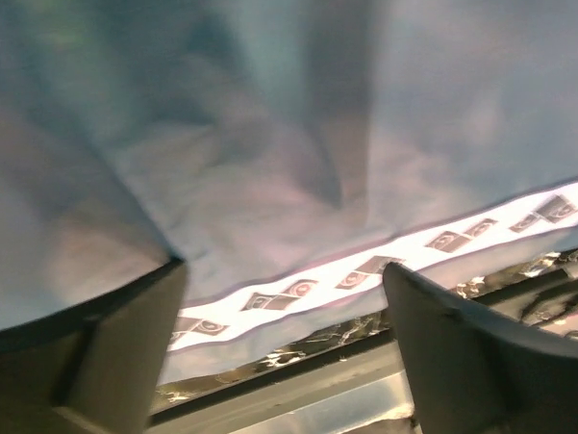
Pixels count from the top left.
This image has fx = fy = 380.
Find the real distance, not the image one, between the surface at (x=481, y=383) and the surface at (x=566, y=197). Give it in m.
=> ~0.184m
How much is the distance from the surface at (x=197, y=230) to the surface at (x=434, y=200) (m)?
=> ~0.105m
Could you estimate how far the surface at (x=566, y=197) is from the camera (m)?
=> ~0.208m
How far away does the surface at (x=107, y=87) sit from the point where this was shot (m)?
=> ~0.086m
What is the depth value of the surface at (x=434, y=200) (m)?
=> ~0.169m
I need the actual distance from the surface at (x=575, y=285) to the surface at (x=231, y=143), not the on-screen one. Give it in m.
=> ~0.391m
What distance separates the surface at (x=197, y=230) from the camera (m)?
=> ~0.136m
